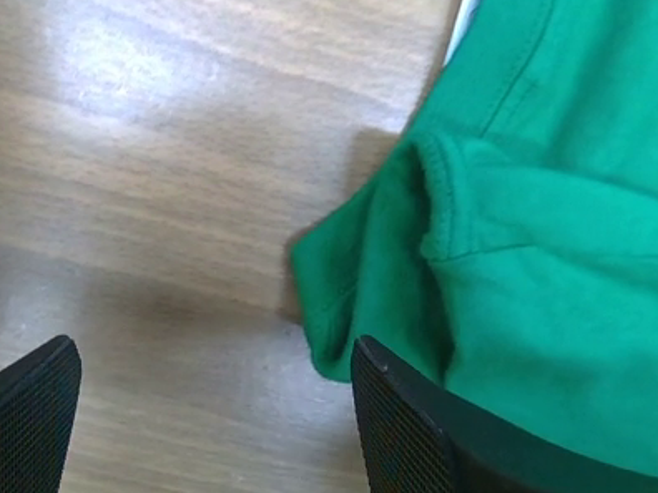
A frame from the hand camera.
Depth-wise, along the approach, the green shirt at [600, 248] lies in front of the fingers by 51 millimeters.
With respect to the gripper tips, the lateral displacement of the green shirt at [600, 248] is 118 millimeters to the right.
